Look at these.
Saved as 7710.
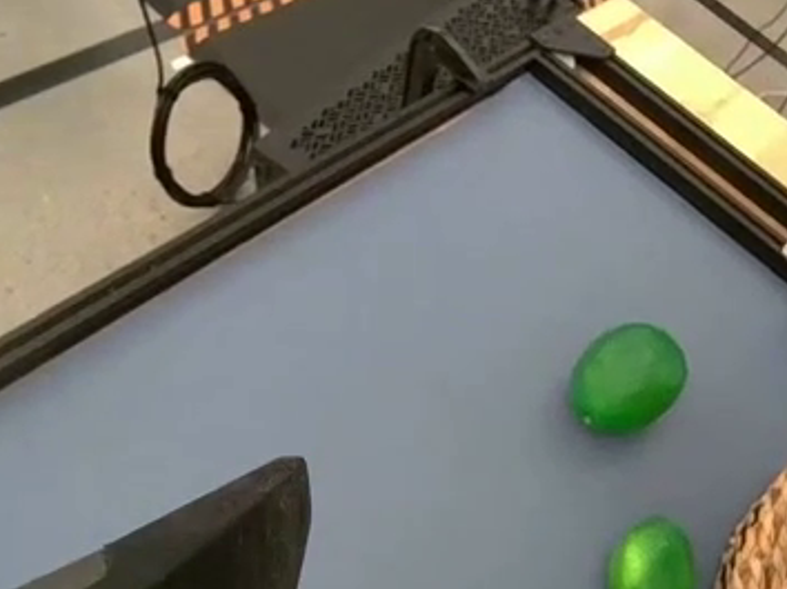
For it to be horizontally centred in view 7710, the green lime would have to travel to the left.
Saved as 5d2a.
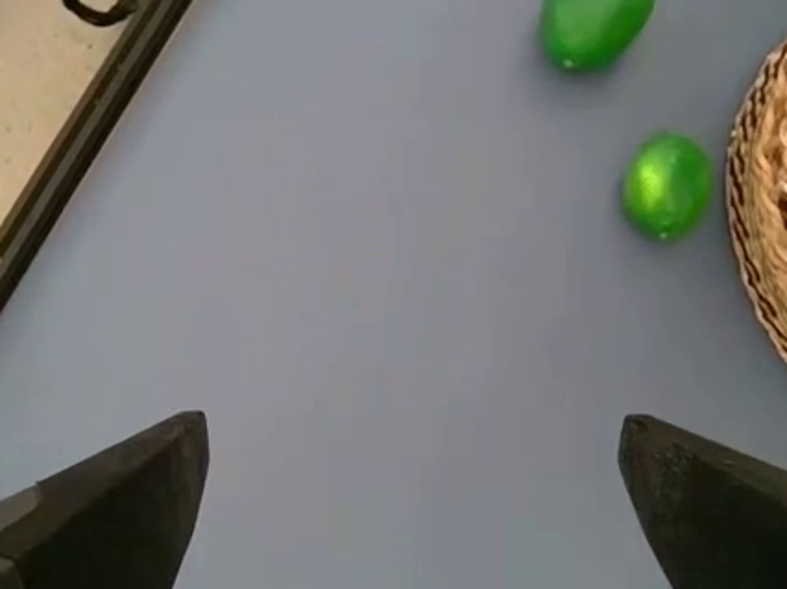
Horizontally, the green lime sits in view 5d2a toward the right.
